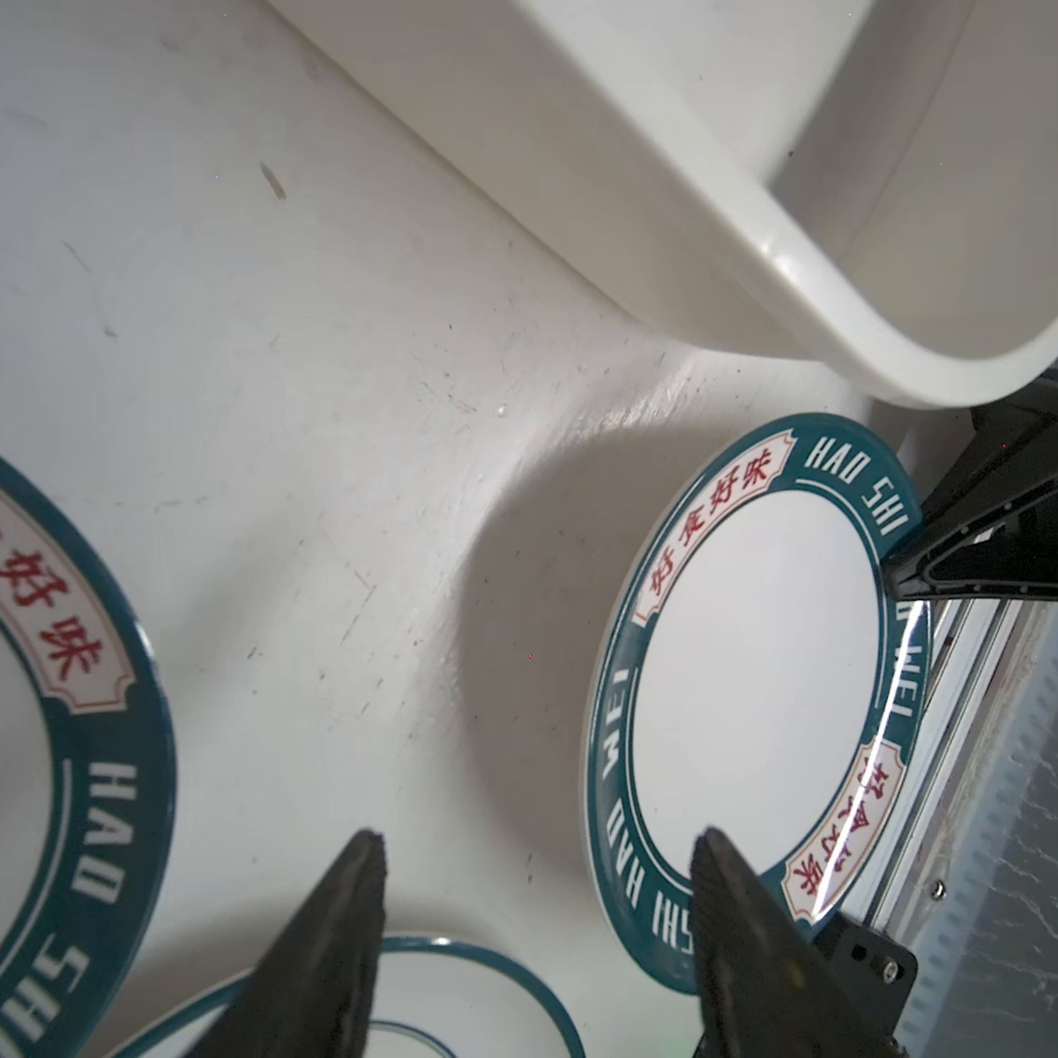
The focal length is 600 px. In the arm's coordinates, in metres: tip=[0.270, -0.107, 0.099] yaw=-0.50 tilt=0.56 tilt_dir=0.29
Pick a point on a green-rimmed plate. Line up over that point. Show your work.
Green-rimmed plate: pixel (461, 1001)
Going straight down, the gripper lands at: (409, 681)
Gap right in the image: about 0.014 m
Gap up in the image: about -0.096 m
Image right, in the arm's axes = (cos(yaw), sin(yaw)) = (cos(-0.50), sin(-0.50)) = (0.878, -0.479)
Image up, in the arm's axes = (-sin(yaw), cos(yaw)) = (0.479, 0.878)
Move = gap right * image right + gap up * image up = 0.014 * (0.878, -0.479) + (-0.096) * (0.479, 0.878) = (-0.034, -0.091) m
New position = tip + move = (0.270, -0.107) + (-0.034, -0.091) = (0.236, -0.198) m
Length of the move = sqrt((-0.034)^2 + (-0.091)^2) = 0.097 m
Already lined up (within 0.02 m)? 0.097 >= 0.02, so no
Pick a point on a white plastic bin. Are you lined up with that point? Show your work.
White plastic bin: pixel (737, 122)
Going straight down, the gripper lands at: (409, 681)
Gap right in the image: about 0.110 m
Gap up in the image: about 0.165 m
Image right, in the arm's axes = (cos(yaw), sin(yaw)) = (cos(-0.50), sin(-0.50)) = (0.878, -0.479)
Image up, in the arm's axes = (-sin(yaw), cos(yaw)) = (0.479, 0.878)
Move = gap right * image right + gap up * image up = 0.110 * (0.878, -0.479) + 0.165 * (0.479, 0.878) = (0.176, 0.092) m
New position = tip + move = (0.270, -0.107) + (0.176, 0.092) = (0.446, -0.015) m
Length of the move = sqrt(0.176^2 + 0.092^2) = 0.199 m
Lined up (within 0.02 m)? 0.199 >= 0.02, so no
